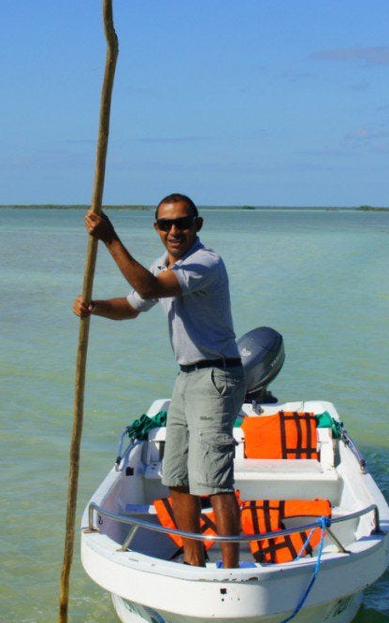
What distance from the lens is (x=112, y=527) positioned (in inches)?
225

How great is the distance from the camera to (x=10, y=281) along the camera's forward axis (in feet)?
92.1

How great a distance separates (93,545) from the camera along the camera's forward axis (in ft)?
16.2

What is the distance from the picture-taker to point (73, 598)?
6.35 metres

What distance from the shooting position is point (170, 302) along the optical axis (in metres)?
4.82

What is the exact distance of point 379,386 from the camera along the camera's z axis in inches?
510

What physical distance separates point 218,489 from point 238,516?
186 millimetres

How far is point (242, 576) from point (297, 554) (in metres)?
0.96

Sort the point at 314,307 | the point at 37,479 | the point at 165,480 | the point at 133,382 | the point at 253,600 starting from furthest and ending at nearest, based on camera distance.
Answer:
the point at 314,307
the point at 133,382
the point at 37,479
the point at 165,480
the point at 253,600

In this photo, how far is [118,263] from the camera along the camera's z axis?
4425 mm

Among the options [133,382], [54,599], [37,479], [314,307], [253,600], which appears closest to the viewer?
[253,600]

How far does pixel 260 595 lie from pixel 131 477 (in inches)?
98.3

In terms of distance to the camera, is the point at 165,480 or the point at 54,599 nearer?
the point at 165,480

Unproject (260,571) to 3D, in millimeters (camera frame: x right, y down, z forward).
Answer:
(313, 1234, 4234)

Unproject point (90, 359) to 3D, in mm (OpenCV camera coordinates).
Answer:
(-1733, 805, 15059)

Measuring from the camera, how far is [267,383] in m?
8.68

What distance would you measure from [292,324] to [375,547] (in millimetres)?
14885

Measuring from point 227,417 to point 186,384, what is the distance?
11.8 inches

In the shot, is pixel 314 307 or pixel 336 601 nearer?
pixel 336 601

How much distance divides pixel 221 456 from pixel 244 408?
3.25 metres

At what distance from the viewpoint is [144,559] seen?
461 centimetres

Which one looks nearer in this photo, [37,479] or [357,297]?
[37,479]

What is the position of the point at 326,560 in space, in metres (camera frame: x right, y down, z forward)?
(0.67, 1.27, 4.51)
